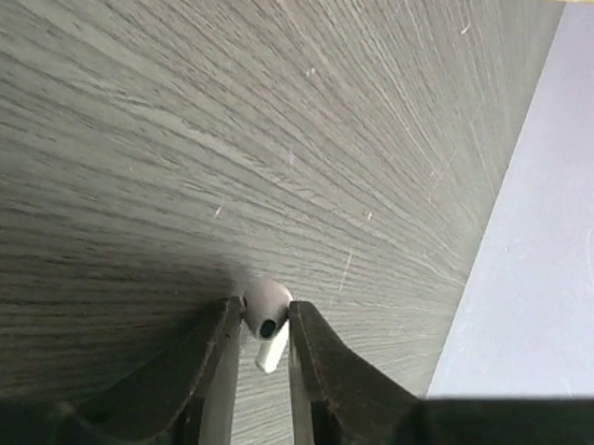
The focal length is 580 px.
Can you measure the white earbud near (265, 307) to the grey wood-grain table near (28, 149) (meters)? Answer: Approximately 0.08 meters
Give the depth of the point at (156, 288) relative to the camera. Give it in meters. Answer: Approximately 0.12 meters
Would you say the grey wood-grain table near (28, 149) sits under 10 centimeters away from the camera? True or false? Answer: True
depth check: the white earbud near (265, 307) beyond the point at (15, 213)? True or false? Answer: True
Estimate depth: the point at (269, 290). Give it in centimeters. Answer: Approximately 15 centimeters
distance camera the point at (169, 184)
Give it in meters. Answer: Approximately 0.11 meters
